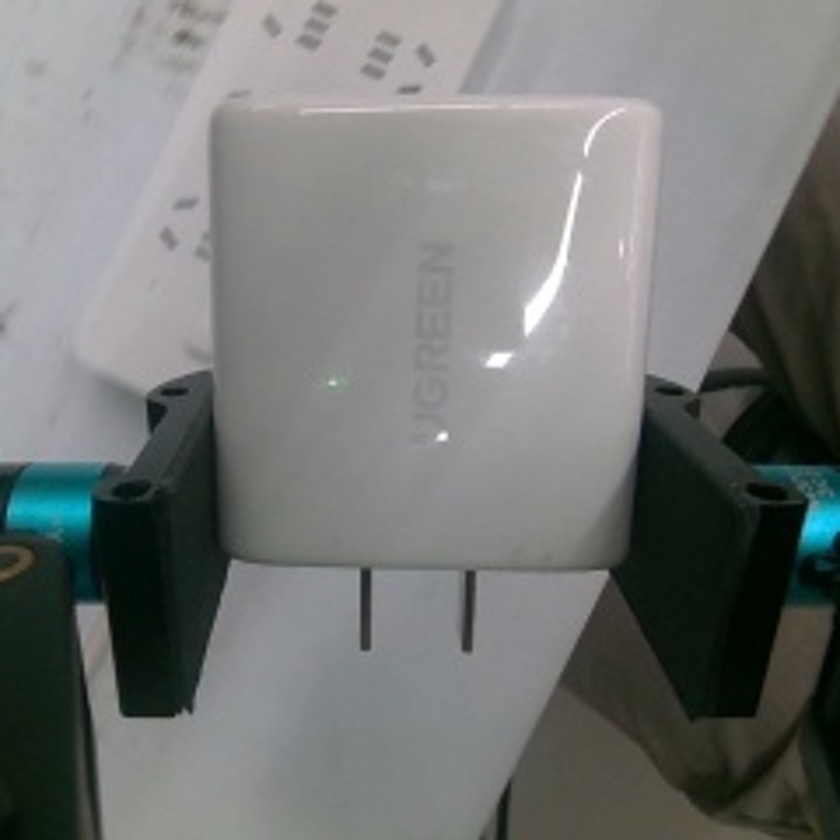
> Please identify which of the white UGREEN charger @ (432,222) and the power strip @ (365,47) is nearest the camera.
the white UGREEN charger
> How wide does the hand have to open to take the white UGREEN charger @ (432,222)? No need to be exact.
0.05 meters
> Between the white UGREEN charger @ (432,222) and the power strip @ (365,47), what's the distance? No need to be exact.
0.21 meters
